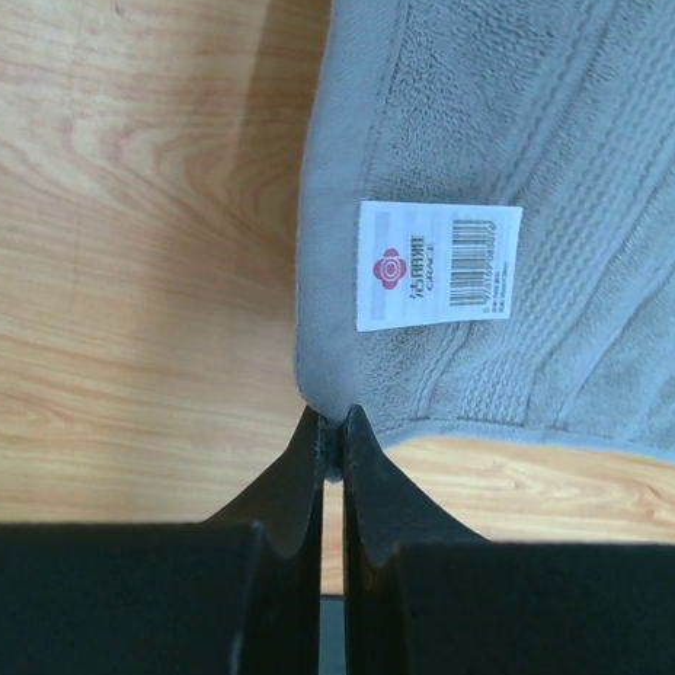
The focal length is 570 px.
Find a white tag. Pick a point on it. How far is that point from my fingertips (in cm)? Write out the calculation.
Where the fingertips would meet: pixel (335, 418), depth ≈ 14.9 cm
White tag: pixel (435, 264), depth ≈ 15.9 cm
Ahead = object depth - fingertip depth = 15.9 - 14.9 = 1.0 cm
Right of the fingertips ≈ 2.8 cm
Down from the fingertips ≈ -4.2 cm
Distance = sqrt(ahead^2 + right^2 + down^2) = sqrt(1.0^2 + 2.8^2 + (-4.2)^2) = 5.1 cm
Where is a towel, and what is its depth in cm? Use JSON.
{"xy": [626, 114], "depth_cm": 15.0}
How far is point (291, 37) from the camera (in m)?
0.125
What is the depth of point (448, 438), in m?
0.212
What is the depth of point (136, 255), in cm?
14.6
